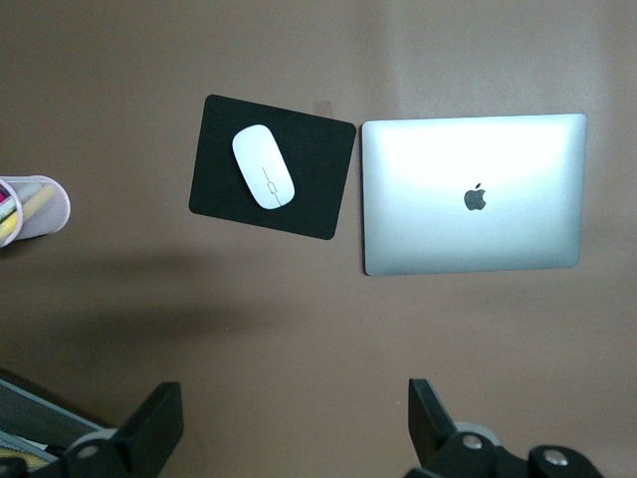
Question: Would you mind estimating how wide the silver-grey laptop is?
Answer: Approximately 20.8 cm

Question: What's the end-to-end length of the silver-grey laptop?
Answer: Approximately 30.3 cm

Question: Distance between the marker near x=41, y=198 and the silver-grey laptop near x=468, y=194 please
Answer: Approximately 56.0 cm

